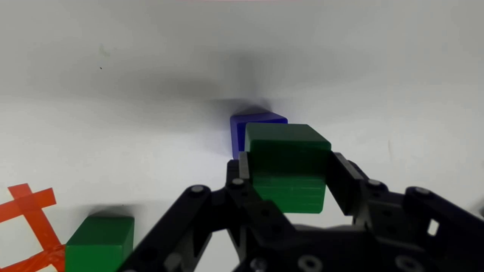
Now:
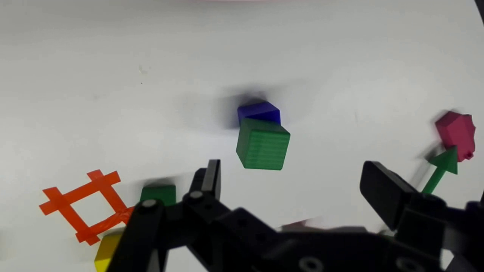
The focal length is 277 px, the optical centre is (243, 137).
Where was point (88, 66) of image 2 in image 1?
[29, 35]
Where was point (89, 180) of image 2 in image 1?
[10, 197]
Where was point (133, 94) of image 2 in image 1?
[88, 81]
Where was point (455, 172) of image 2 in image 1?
out of view
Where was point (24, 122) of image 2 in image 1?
out of view
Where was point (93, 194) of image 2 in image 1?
[13, 220]
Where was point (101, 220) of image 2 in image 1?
[20, 260]
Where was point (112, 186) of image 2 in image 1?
[44, 209]
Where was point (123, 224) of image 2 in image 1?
[53, 268]
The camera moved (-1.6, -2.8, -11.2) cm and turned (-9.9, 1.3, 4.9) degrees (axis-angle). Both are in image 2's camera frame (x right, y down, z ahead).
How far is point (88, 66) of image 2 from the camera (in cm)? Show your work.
Same point in image 1: (29, 35)
Lens distortion: small
Without the rotation = (29, 35) rotated by (9.9, -1.3, -4.9) degrees = (-10, -5)
Shift in x = -10 - 88 = -98 px
Pixels from centre = -10 - 243 = -253 px
Depth = (focal length * move right - pixels from centre * move ahead) / shift = (277 * (-1.6) - (-253) * (-11.2)) / (-98) = (-443.2 - 2833.6) / (-98) = -3276.8 / (-98) = 33.4 cm
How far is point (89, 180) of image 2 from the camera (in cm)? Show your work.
Same point in image 1: (10, 197)
Lens distortion: small
Without the rotation = (10, 197) rotated by (9.9, -1.3, -4.9) degrees = (10, 169)
Shift in x = 10 - 89 = -79 px
Pixels from centre = 10 - 243 = -233 px
Depth = (focal length * move right - pixels from centre * move ahead) / shift = (277 * (-1.6) - (-233) * (-11.2)) / (-79) = (-443.2 - 2609.6) / (-79) = -3052.8 / (-79) = 38.6 cm
